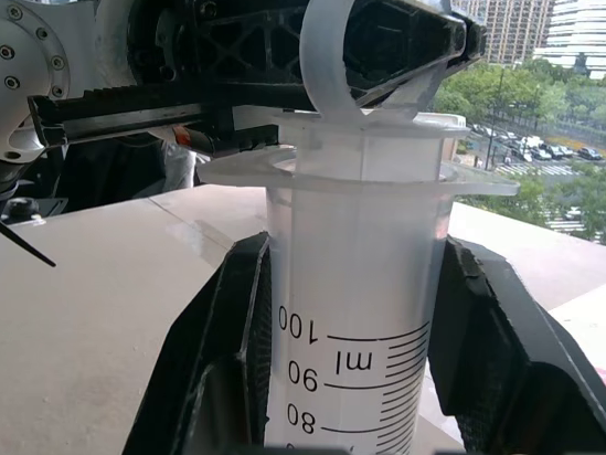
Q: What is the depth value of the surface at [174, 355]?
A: around 2.6 inches
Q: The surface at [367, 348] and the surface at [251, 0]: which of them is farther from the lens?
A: the surface at [251, 0]
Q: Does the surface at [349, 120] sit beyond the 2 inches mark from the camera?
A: yes
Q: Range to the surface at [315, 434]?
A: around 3.6 inches
